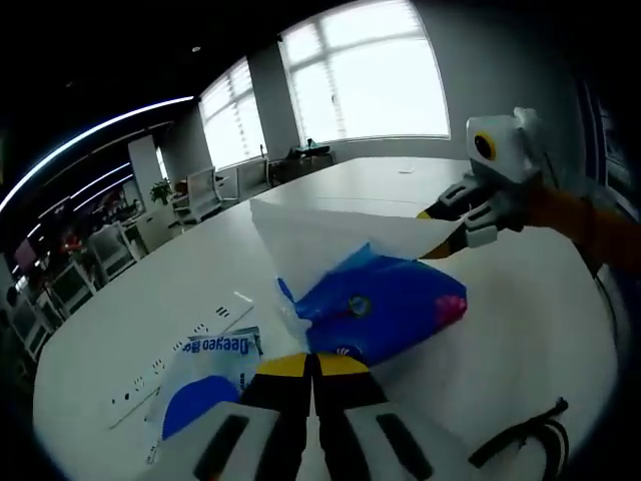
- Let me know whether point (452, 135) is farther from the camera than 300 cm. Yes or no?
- no
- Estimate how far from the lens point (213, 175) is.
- approx. 226.7 cm
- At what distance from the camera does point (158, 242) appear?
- approx. 221.5 cm
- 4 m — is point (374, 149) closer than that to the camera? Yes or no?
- yes
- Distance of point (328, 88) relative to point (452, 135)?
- approx. 142.5 cm
